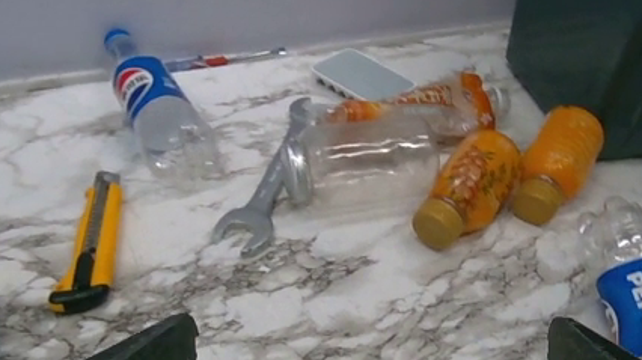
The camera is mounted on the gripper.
how far in front of the tool tip is the cap located at (439, 222), along the approach
Answer in cm. Leave out the unit. 25.0
In this wrist-cam shot, is the wrench on the left or the right side of the fingers? left
What depth does the camera see the wrench at? Answer in cm. Leave out the unit. 50.1
To get my fingers lined up with the cap located at (439, 222), which way and how far do I move sideways? Answer in cm. Leave out the unit. Positive means left. -4.0
Quick one: fingertip distance to the Pepsi-labelled bottle located at (177, 142)? Answer in cm. Leave out the unit. 41.5
